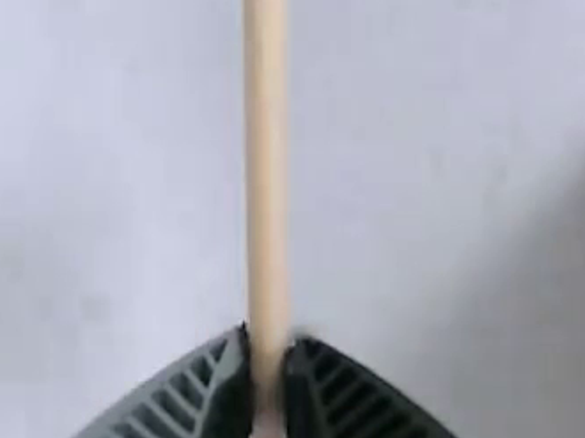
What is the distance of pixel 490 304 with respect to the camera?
0.208 metres

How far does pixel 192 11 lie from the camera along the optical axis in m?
0.222

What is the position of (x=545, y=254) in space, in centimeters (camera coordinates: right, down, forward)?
(6.6, 0.9, 20.9)

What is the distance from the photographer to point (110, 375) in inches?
8.54

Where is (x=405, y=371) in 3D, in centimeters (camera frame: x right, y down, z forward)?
(2.9, 4.0, 20.8)

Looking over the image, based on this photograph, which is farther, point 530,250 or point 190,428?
point 530,250

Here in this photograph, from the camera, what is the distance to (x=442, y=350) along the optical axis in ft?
0.682

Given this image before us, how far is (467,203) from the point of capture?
211mm

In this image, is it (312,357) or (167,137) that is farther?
(167,137)

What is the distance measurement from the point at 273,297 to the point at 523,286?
4.01 inches

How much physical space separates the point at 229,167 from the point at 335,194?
0.030 metres

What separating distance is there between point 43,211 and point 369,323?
0.094m

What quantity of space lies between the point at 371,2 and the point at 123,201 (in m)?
0.087

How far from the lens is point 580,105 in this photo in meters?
0.211

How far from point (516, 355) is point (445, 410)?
0.076 ft

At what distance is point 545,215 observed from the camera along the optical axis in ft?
0.687

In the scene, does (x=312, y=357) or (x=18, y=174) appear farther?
(x=18, y=174)

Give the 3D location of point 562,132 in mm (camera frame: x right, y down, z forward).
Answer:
(72, -23, 211)

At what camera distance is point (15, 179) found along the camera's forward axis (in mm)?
224

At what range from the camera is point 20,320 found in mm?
220

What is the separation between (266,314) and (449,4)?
123 mm
